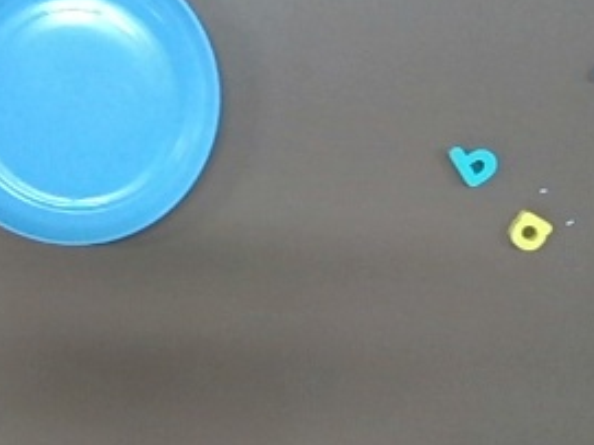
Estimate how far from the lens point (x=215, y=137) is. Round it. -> Estimated at 0.59 meters.
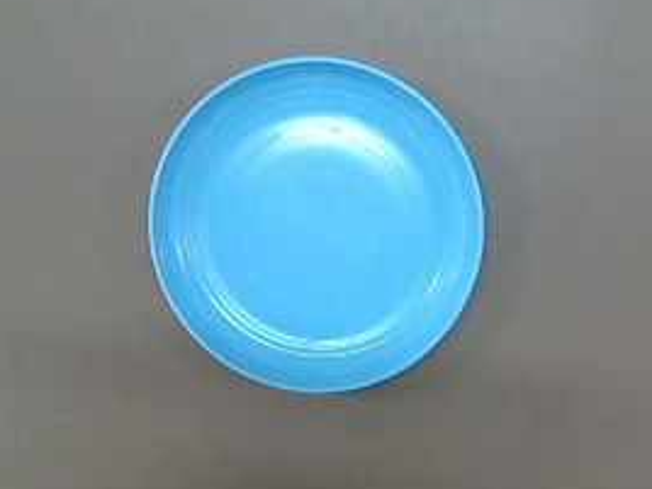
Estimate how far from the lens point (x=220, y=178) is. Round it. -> Estimated at 0.58 meters.
